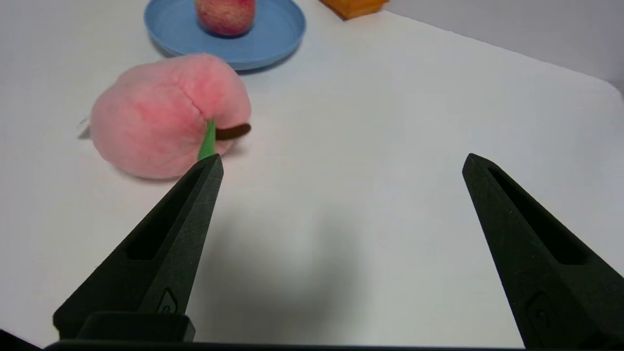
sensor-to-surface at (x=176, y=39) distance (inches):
15.5
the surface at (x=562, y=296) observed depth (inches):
2.6
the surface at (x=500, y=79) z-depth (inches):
17.5
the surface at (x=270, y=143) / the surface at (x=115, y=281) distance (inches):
10.2
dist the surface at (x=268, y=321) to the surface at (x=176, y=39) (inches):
13.9
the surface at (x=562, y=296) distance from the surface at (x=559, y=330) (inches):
0.3
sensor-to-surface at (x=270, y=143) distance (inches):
12.5
